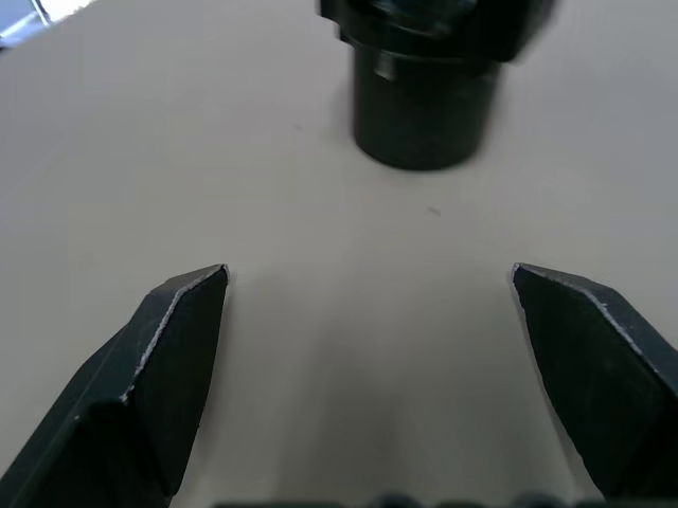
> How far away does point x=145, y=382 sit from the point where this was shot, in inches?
2.4 inches
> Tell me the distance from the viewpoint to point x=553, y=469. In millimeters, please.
79 millimeters
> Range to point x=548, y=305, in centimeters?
8.3 centimeters
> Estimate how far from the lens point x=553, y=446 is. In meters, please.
0.082 meters
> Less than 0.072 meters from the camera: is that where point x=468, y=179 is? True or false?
false
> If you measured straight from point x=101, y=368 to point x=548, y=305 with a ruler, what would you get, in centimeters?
8.0 centimeters
